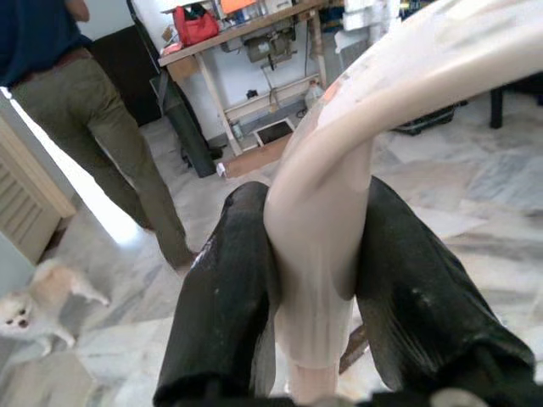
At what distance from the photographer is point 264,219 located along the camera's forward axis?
2.88 inches

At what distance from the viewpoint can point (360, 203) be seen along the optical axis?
0.210 ft

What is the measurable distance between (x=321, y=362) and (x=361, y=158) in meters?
0.079

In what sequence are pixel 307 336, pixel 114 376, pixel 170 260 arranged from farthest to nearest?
pixel 170 260 > pixel 114 376 > pixel 307 336

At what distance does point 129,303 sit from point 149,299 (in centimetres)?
8.8

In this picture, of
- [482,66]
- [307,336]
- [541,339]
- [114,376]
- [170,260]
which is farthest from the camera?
[170,260]

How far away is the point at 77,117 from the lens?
1.110m

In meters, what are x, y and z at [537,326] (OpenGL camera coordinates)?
(0.615, -0.300, -0.788)

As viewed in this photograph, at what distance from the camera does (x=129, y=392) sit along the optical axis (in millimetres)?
961

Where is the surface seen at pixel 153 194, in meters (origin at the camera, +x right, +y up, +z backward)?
(-0.420, 0.009, -1.225)

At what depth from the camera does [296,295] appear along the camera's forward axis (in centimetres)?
8.1

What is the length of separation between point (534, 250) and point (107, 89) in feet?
4.450

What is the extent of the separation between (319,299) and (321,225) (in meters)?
0.026

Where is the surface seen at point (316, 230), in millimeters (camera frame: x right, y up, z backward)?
(8, -6, -64)

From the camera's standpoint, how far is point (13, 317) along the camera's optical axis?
101.8 cm

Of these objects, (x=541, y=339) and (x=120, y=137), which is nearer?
(x=541, y=339)

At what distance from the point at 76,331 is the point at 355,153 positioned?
1.468m

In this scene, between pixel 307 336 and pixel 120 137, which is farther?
pixel 120 137

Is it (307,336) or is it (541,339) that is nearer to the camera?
(307,336)

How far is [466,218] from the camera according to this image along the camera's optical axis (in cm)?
107.5

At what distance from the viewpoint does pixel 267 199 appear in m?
0.072

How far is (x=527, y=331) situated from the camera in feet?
2.581
